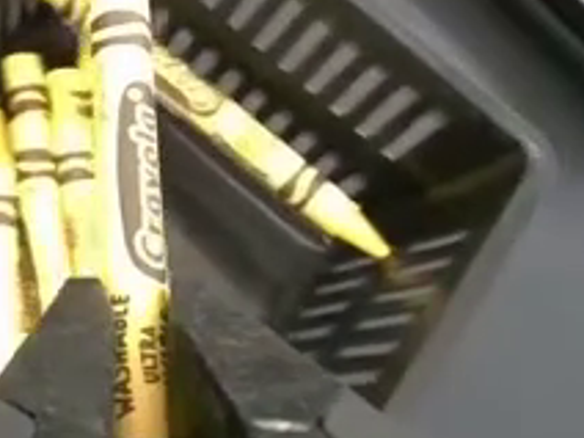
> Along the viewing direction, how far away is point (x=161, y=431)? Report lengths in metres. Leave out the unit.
0.10
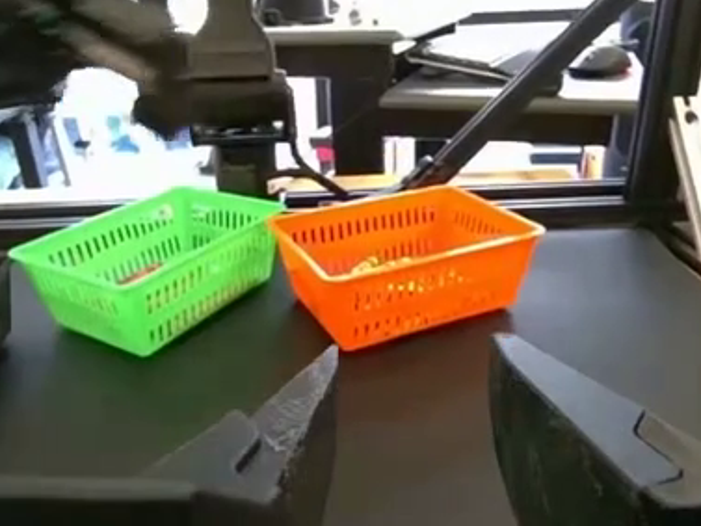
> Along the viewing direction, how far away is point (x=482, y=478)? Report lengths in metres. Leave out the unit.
0.27
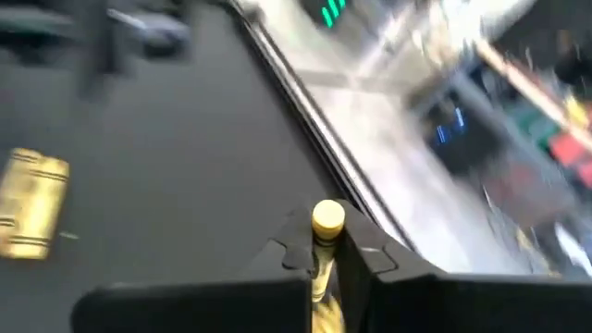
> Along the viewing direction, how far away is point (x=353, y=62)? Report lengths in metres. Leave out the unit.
3.08
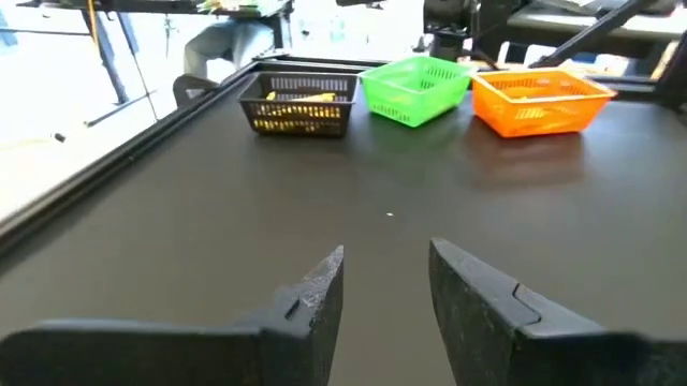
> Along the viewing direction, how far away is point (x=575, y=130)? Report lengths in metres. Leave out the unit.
0.47
